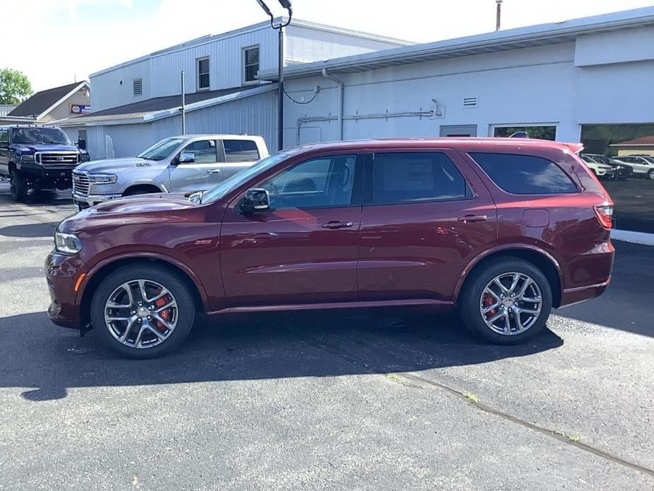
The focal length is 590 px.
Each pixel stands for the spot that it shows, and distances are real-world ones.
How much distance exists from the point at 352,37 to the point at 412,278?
59.7ft

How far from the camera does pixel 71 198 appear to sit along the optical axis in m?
17.9

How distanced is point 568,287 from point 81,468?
4.19 meters

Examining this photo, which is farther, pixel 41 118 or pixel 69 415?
pixel 41 118

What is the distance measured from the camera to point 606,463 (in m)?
3.37

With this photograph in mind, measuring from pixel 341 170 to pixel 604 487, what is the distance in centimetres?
312

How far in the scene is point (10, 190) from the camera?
20219 millimetres

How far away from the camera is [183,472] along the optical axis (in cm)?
323

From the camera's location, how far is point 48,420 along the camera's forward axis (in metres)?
3.81

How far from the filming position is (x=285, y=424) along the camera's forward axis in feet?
12.5

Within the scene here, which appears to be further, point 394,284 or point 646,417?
point 394,284

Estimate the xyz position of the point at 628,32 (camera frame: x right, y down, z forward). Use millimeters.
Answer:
(5081, -3588, 9977)

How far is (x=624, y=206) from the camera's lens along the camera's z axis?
1073cm

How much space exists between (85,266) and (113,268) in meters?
0.22

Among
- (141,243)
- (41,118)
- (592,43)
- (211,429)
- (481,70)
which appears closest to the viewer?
(211,429)

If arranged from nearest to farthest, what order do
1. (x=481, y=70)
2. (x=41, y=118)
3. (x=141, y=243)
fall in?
(x=141, y=243) → (x=481, y=70) → (x=41, y=118)

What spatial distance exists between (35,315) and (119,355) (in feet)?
5.61

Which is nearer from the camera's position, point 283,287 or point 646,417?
point 646,417

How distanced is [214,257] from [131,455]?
1828 mm

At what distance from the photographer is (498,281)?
17.1 feet

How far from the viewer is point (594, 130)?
10781 mm

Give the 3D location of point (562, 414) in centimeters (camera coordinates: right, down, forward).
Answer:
(157, 113, 396)

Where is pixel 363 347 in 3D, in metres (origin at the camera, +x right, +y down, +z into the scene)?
(0.32, 0.89, 5.21)
